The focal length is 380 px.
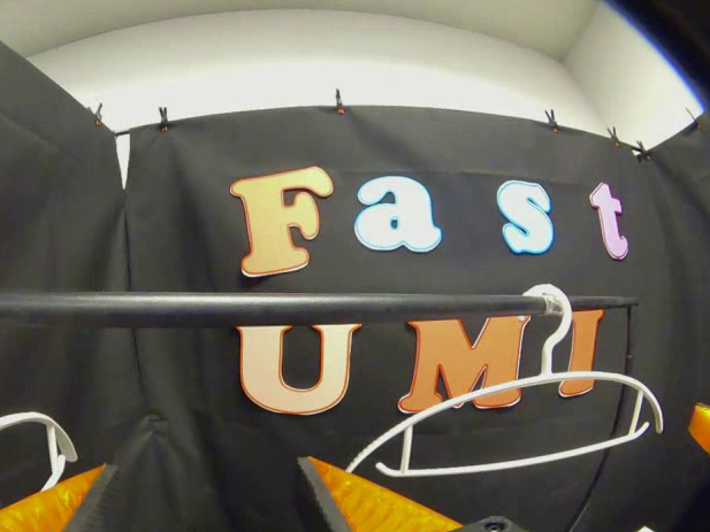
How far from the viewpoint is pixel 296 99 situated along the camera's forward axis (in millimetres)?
1098

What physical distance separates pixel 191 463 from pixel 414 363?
67.3 cm

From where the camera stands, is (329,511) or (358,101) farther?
(358,101)

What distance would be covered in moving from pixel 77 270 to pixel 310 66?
109.0 centimetres

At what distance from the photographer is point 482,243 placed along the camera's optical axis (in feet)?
3.037

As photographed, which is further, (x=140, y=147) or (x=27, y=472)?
(x=140, y=147)

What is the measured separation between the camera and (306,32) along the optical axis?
1210 millimetres

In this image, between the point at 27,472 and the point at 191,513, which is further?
the point at 191,513

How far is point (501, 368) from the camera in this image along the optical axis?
2.712 ft

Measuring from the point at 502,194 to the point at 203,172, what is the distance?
2.775 ft

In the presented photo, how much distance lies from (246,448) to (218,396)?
0.590ft

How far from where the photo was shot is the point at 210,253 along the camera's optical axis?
2.988 feet

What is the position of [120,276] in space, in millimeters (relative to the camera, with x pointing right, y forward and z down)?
(-624, 841, 23)

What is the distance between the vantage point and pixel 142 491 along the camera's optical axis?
2.299 ft

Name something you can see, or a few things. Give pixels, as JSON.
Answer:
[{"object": "black rail", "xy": [205, 309]}]

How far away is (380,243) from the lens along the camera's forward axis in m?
0.940

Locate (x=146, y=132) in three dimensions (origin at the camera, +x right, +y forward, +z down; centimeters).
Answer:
(-59.9, 94.8, -49.9)

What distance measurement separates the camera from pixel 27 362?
0.483m
